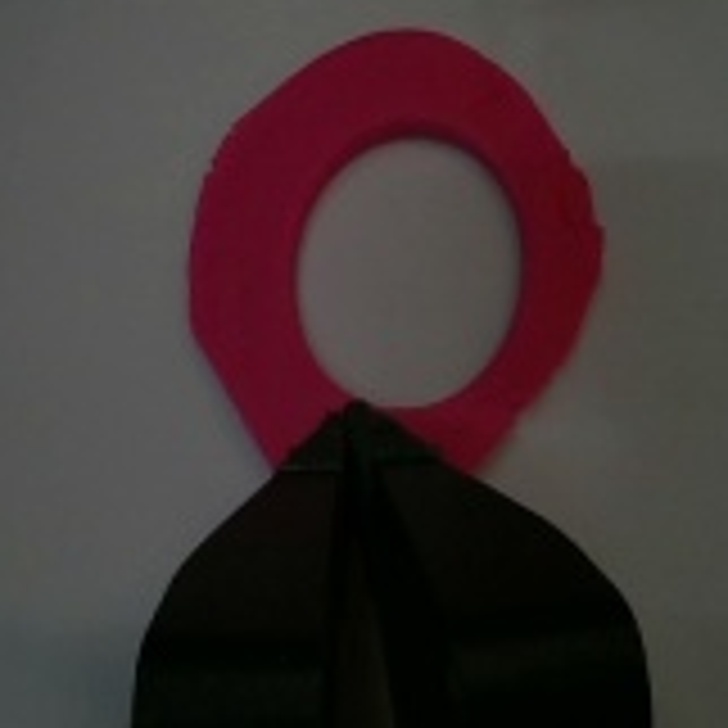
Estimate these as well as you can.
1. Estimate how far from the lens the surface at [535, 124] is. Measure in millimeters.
156 mm
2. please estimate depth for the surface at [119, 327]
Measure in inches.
6.0 in
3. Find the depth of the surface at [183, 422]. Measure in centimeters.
14.5 cm
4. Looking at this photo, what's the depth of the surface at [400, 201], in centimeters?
15.6 cm
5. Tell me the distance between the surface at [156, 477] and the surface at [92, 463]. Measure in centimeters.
1.4 cm
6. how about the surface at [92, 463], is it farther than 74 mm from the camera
Yes
